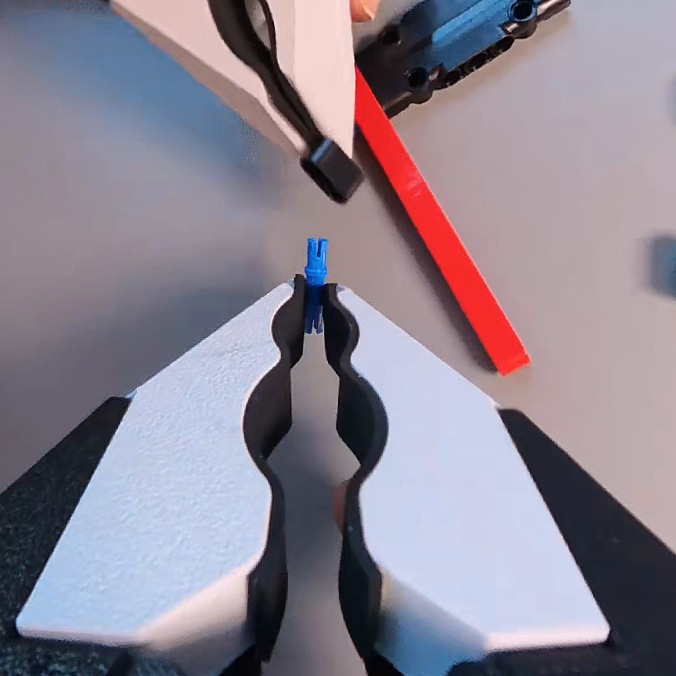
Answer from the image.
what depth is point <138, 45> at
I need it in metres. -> 0.21 m
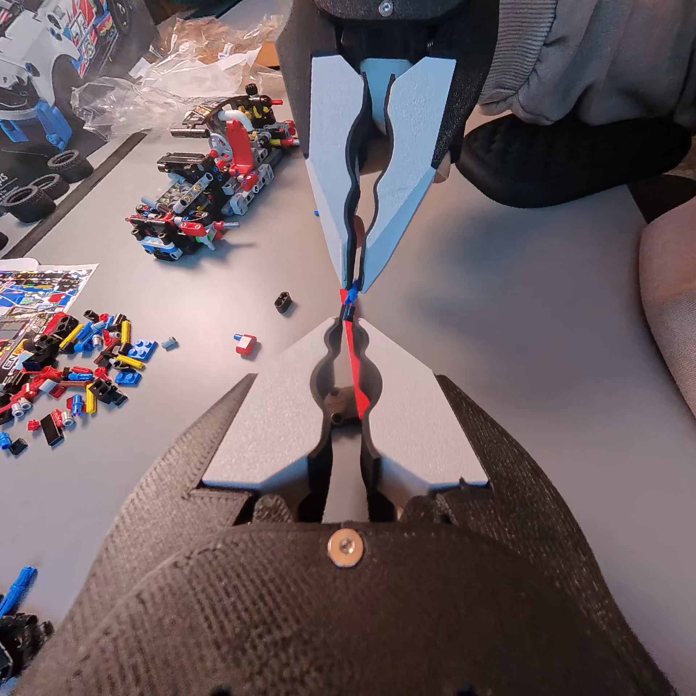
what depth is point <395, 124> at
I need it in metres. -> 0.13 m
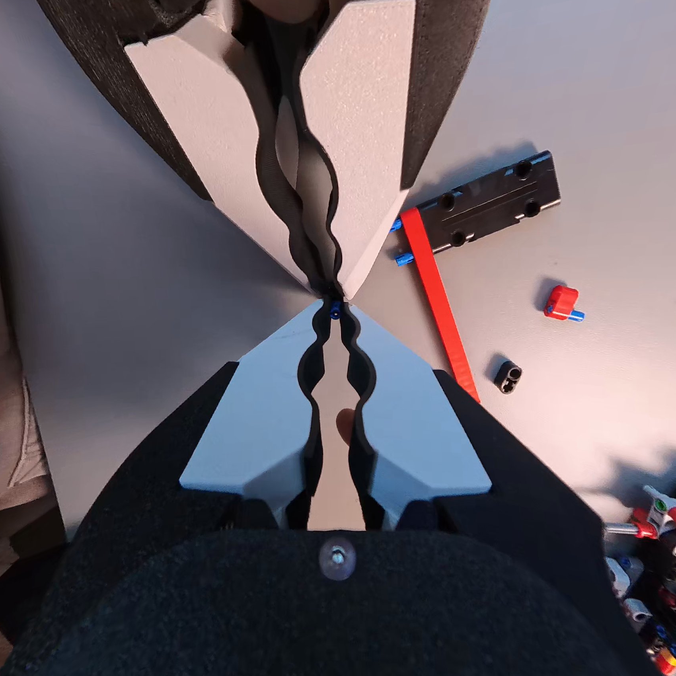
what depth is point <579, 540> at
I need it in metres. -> 0.06 m
